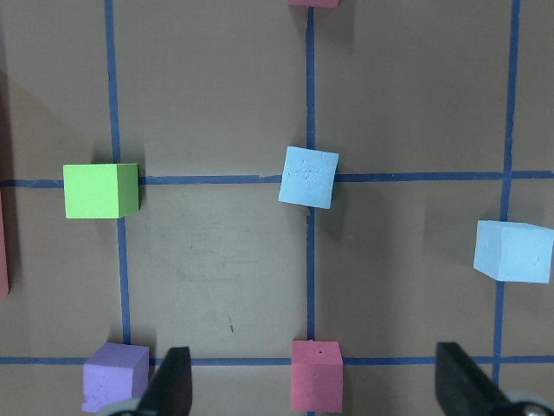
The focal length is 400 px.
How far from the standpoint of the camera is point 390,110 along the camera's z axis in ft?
1.592

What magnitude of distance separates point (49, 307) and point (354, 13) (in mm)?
531

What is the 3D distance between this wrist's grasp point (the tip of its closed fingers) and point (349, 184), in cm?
35.5

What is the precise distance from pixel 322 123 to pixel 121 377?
15.16 inches

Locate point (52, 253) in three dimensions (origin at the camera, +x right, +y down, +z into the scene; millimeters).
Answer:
(-291, 56, 515)

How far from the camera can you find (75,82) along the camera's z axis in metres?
0.489

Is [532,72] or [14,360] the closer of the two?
[532,72]

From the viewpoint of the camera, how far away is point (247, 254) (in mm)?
509

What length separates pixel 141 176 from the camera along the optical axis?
0.501 meters

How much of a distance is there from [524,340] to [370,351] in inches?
7.76

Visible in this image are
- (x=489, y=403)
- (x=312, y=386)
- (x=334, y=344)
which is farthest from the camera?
(x=334, y=344)

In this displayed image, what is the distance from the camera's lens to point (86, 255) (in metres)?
0.514

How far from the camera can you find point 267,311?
0.517 meters

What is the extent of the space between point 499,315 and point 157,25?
555 millimetres

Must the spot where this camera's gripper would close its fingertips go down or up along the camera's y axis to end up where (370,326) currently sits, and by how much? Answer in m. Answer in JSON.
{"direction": "down", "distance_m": 0.092}

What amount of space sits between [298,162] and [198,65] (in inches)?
6.93

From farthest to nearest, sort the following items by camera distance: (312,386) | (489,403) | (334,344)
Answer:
1. (334,344)
2. (312,386)
3. (489,403)

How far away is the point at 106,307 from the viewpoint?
52.2 cm

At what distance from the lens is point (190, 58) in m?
0.483

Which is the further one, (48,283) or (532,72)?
(48,283)

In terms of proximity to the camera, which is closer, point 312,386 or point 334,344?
point 312,386

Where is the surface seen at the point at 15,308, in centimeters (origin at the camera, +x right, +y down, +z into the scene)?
(-34.7, 13.0, 52.5)

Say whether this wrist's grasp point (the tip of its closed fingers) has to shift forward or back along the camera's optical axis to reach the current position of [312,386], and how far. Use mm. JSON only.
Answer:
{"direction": "forward", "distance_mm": 306}

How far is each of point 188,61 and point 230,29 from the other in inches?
2.50

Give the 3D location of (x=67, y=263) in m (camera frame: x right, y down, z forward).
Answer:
(-0.273, 0.070, 0.516)

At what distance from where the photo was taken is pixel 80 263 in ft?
1.691

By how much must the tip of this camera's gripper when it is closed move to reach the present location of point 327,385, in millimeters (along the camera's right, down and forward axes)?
(44, 146, 305)
